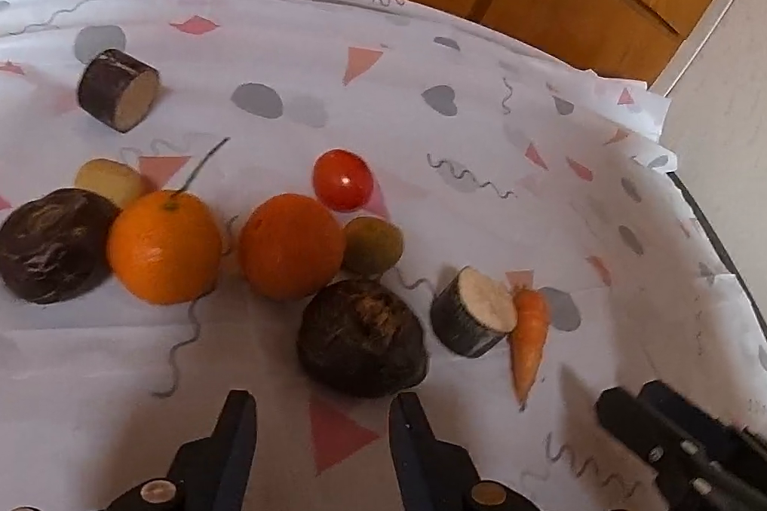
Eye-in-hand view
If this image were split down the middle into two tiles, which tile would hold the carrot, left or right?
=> Right
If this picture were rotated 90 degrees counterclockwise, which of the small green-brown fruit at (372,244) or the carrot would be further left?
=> The small green-brown fruit
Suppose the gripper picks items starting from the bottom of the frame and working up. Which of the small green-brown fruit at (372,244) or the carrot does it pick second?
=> The small green-brown fruit
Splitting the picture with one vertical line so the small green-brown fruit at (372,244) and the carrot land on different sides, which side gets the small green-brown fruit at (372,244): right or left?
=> Left
